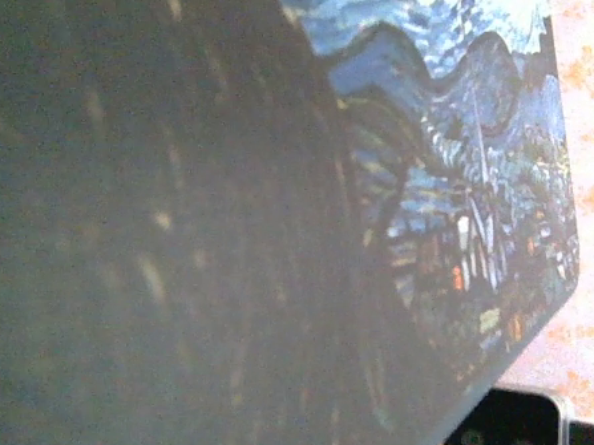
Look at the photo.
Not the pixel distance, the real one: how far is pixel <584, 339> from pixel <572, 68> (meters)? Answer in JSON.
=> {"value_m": 0.303}
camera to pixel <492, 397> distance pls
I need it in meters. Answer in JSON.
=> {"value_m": 0.196}
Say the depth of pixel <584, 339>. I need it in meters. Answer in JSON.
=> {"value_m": 0.570}
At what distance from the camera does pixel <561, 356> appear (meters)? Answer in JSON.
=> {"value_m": 0.576}
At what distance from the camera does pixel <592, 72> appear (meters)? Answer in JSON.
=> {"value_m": 0.589}
